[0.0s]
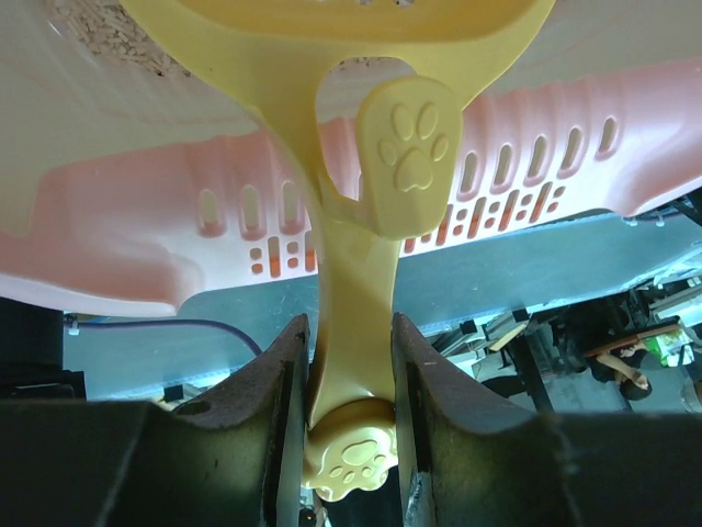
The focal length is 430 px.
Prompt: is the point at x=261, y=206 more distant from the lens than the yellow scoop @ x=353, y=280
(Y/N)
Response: Y

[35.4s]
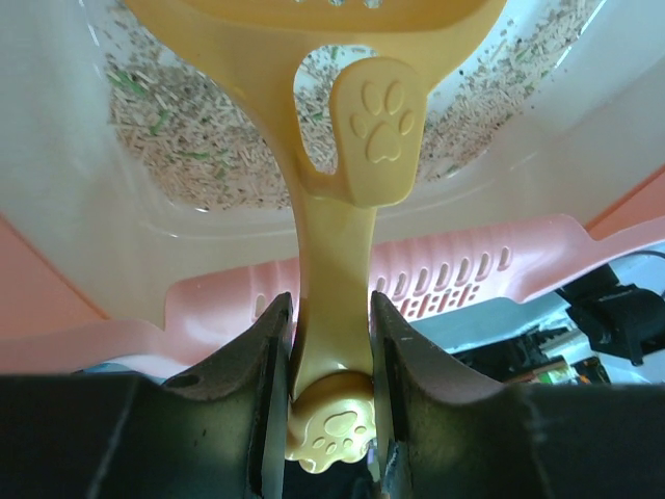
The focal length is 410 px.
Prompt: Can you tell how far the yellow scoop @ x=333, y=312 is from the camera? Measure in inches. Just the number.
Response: 4.7

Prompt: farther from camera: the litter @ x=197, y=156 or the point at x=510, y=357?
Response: point at x=510, y=357

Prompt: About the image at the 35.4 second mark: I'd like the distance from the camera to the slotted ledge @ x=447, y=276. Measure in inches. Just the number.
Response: 8.8

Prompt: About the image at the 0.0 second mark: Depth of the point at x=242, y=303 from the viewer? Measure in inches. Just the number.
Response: 17.2

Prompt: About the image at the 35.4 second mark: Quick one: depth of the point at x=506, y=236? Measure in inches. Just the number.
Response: 8.6

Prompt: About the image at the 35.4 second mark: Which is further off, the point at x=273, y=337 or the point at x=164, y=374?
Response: point at x=164, y=374

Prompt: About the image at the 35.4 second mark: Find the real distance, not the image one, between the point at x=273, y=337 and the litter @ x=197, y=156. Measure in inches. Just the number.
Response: 5.5

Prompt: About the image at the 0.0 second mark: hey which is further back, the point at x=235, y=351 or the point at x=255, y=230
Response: point at x=235, y=351

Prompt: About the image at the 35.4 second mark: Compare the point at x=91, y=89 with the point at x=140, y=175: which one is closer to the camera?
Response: point at x=91, y=89

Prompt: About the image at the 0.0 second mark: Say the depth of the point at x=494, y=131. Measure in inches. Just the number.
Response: 5.4

